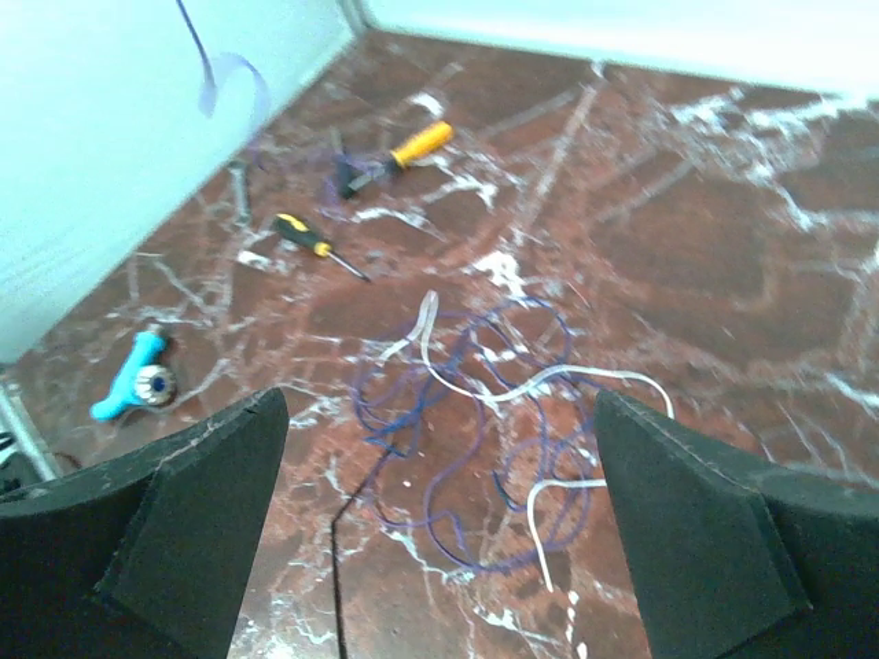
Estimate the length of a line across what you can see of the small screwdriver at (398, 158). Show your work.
Actual size ~ 14.3 cm
Edges: (343, 193), (451, 126)
Size in the image = sqrt((451 - 343)**2 + (193 - 126)**2) = 127 px
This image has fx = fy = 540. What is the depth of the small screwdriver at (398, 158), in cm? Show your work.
Distance from the camera = focal length * actual size / size in the image = 540 * 14.3 / 127 = 60.8 cm
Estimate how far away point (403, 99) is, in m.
0.686
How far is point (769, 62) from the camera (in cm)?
51.4
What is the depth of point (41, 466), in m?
0.544
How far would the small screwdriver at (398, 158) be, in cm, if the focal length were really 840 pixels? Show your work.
Distance from the camera = focal length * actual size / size in the image = 840 * 14.3 / 127 = 94.6 cm
